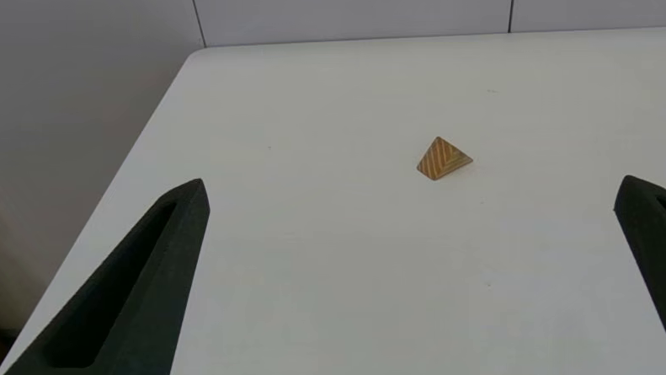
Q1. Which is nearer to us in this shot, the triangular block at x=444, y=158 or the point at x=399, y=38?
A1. The triangular block at x=444, y=158

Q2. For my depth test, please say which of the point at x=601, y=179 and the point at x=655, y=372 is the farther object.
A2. The point at x=601, y=179

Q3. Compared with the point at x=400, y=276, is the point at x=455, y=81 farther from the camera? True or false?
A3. True

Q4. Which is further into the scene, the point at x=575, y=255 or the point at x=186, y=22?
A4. The point at x=186, y=22

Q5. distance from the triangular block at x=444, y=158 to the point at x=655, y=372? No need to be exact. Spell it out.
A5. Twenty-three centimetres

